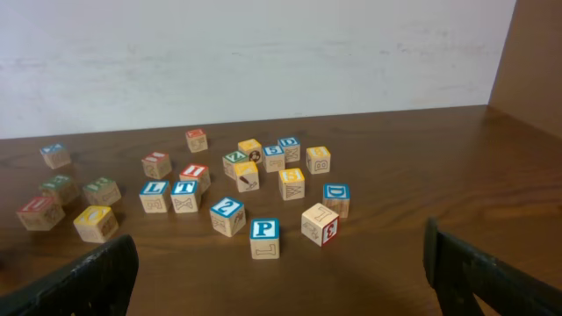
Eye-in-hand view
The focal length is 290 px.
**Question:** Kindly provide the distance between point [274, 119] and point [322, 107].
A. 4.3 inches
B. 8.3 inches
C. 1.1 inches
D. 2.2 inches
**Answer:** A

**Question:** How far is point [385, 133] away from point [362, 62]?
A. 3.8 inches
B. 6.3 inches
C. 10.3 inches
D. 17.0 inches
**Answer:** B

**Question:** What's the camera's distance to point [422, 175]?
A. 16.8 inches
B. 8.9 inches
**Answer:** A

**Question:** What's the depth of point [362, 62] in this frame?
A. 23.1 inches
B. 36.5 inches
C. 14.6 inches
**Answer:** A

**Question:** closer to camera: point [123, 114] or point [518, 183]?
A. point [518, 183]
B. point [123, 114]
**Answer:** A

**Question:** How much distance separates the camera from point [322, 107]?
A. 44.4 inches
B. 7.6 inches
C. 24.6 inches
D. 13.6 inches
**Answer:** C

**Question:** Give me the depth of point [385, 133].
A. 104.0 inches
B. 21.5 inches
C. 47.3 inches
**Answer:** B

**Question:** i need the depth for point [274, 119]
A. 24.6 inches
B. 6.6 inches
C. 12.7 inches
**Answer:** A

